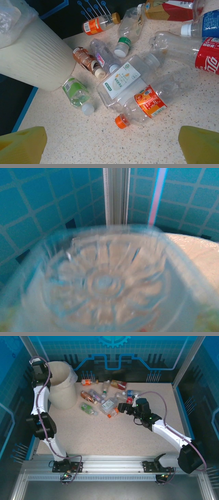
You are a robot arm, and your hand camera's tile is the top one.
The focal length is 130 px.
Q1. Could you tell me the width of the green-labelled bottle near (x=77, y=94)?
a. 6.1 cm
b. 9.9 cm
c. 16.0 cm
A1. a.

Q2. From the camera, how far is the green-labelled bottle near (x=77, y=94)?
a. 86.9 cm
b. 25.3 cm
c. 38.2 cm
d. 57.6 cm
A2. c.

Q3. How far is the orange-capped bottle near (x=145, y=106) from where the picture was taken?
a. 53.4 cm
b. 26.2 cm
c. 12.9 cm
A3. b.

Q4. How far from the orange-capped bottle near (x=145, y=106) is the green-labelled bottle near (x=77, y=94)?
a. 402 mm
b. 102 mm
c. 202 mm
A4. c.

